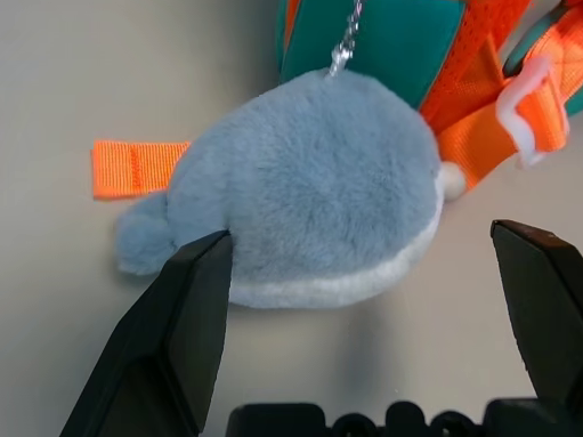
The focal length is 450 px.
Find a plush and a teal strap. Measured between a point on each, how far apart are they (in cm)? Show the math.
Plush: at (324, 177), depth ≈ 11.9 cm
Teal strap: at (407, 31), depth ≈ 14.2 cm
Gap across the image ≈ 5.5 cm
Depth gap = 14.2 - 11.9 = 2.3 cm
Straight-line distance = √(gap across the image² + depth gap²) = √(5.5² + 2.3²) = 6.0 cm
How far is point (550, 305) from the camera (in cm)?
9.2
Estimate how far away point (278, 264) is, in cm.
12.1
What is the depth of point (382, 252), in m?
0.123
